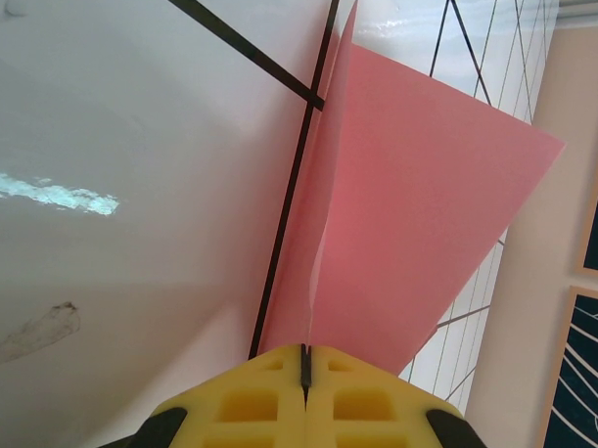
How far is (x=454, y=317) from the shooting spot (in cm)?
39.3

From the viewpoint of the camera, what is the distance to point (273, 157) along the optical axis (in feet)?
0.38

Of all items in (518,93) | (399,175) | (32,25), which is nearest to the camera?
(32,25)

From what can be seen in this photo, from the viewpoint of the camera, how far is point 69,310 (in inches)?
2.92

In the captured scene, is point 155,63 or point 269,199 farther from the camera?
point 269,199

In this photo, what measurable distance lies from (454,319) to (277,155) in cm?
34.7

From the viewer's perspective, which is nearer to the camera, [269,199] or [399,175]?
[269,199]

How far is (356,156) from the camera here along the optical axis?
14.0 centimetres

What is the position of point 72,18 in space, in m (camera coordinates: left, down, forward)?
(0.038, -0.035, 0.065)

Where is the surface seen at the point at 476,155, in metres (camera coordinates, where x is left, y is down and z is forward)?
(-0.063, -0.024, 0.137)

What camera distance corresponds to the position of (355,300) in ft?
0.46

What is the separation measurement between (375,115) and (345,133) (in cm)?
1.3

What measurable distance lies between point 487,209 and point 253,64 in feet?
0.31

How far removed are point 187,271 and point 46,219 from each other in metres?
0.04

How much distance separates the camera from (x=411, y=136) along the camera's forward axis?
0.14m

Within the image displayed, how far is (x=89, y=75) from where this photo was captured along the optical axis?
69 millimetres

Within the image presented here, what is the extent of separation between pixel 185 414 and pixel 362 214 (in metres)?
0.09

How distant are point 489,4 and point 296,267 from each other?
270 millimetres

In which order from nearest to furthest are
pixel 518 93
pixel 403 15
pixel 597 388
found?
pixel 403 15 → pixel 518 93 → pixel 597 388

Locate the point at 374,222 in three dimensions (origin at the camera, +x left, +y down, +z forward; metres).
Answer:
(-0.027, -0.001, 0.141)

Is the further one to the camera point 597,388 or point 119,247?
point 597,388

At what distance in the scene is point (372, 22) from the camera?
0.15m

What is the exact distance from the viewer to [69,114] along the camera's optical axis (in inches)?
2.66
